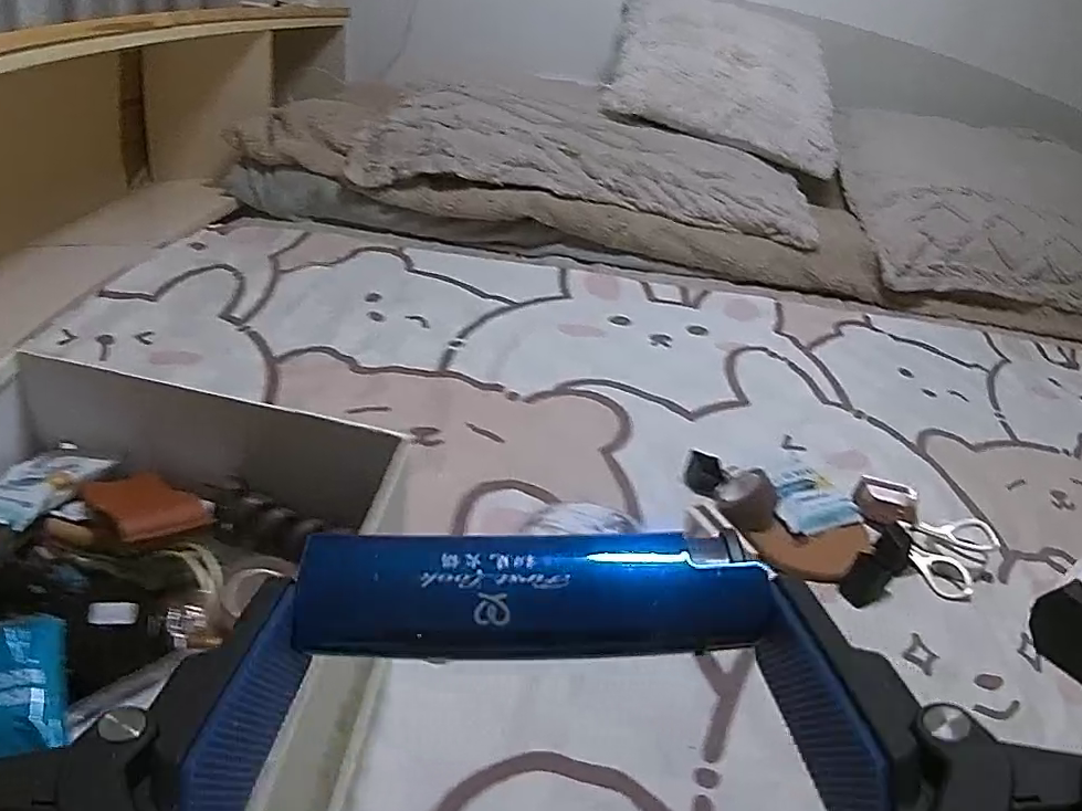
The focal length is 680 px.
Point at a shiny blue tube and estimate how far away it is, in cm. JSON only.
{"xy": [457, 598], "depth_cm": 10.5}
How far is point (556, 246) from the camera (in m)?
0.894
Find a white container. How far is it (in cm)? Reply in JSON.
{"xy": [327, 469], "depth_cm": 33.1}
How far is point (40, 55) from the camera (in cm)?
44.2
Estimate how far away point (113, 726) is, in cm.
6.9
